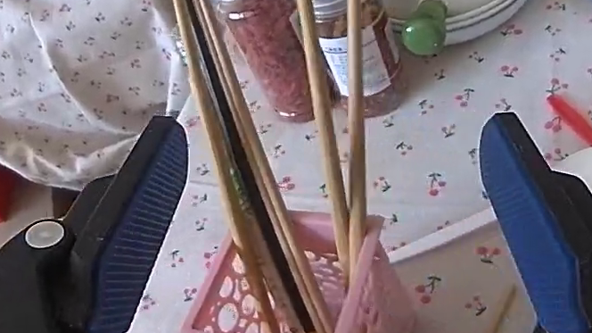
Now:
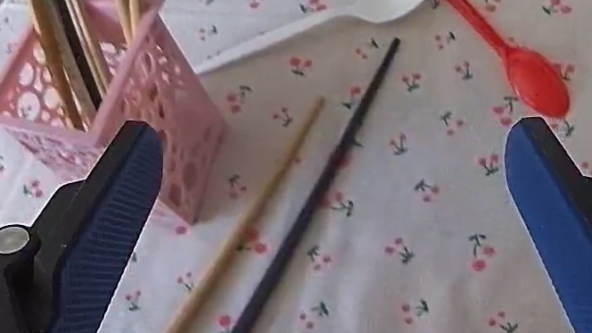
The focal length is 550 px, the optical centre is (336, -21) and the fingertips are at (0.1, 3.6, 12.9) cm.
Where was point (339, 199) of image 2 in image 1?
out of view
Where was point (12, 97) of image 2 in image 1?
[213, 311]
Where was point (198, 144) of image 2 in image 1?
out of view
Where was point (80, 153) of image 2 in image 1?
out of view
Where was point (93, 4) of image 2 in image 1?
[300, 219]
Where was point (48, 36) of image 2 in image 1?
[248, 248]
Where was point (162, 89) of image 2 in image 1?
[375, 301]
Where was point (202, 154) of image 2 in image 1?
out of view
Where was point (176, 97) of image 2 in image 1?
[383, 304]
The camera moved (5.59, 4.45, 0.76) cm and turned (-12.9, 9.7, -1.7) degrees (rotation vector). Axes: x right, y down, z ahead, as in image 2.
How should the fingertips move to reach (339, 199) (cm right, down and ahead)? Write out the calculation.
In image 1: out of view, so can't triangulate
Depth by eye ≈ 26.1 cm
Right of the camera ≈ 0.2 cm
Down from the camera ≈ 11.0 cm
From the fingertips = (right, down, depth) − fingertips = (0.2, 11.0, 26.1) − (0.1, 3.6, 12.9) = (0.1, 7.4, 13.2) cm
Is that point where the fingertips would close? no
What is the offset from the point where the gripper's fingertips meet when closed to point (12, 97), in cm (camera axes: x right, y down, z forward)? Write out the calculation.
In image 1: (213, 311)
Lens distortion: too large to triangulate
Depth by eye ≈ 22.6 cm
Right of the camera ≈ -15.5 cm
Down from the camera ≈ 5.6 cm
From the fingertips = (right, down, depth) − fingertips = (-15.5, 5.6, 22.6) − (0.1, 3.6, 12.9) = (-15.6, 2.0, 9.7) cm
Is that point where the fingertips would close? no
